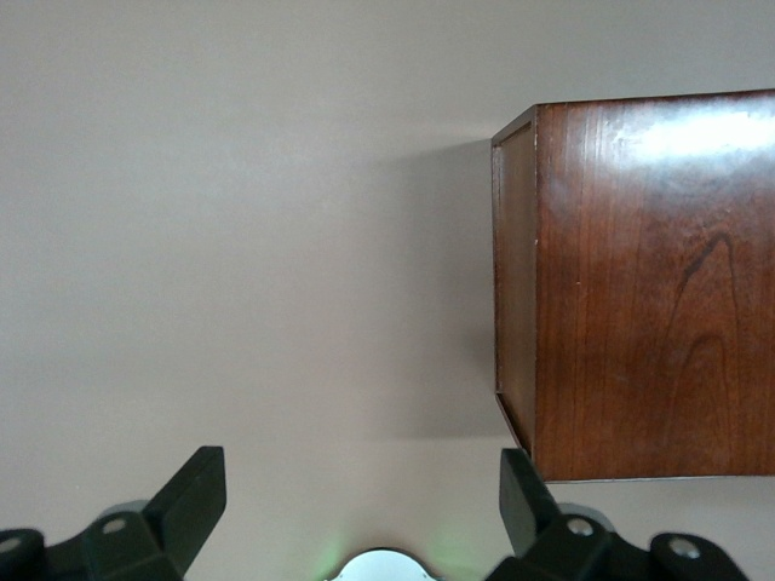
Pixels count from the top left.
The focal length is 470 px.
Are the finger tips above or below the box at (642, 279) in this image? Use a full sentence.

In the image, the finger tips are below the box at (642, 279).

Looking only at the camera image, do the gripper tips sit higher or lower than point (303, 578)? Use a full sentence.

The gripper tips are higher in the camera image.

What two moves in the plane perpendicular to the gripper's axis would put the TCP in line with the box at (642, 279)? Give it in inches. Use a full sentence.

Move the gripper 8.9 inches to the right and 2.2 inches up.

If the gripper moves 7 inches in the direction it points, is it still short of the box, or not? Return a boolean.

true

